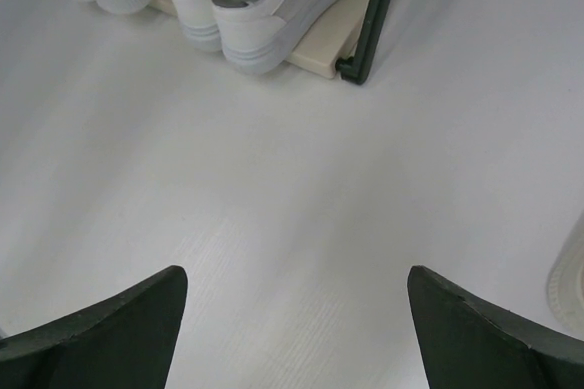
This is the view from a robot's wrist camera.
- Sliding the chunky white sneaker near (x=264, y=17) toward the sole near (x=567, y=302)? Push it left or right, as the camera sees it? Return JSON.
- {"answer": "right"}
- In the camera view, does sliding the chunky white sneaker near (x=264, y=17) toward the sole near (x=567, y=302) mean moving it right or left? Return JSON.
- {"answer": "right"}
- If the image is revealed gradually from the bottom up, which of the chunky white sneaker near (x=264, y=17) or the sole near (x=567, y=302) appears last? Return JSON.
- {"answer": "the chunky white sneaker"}
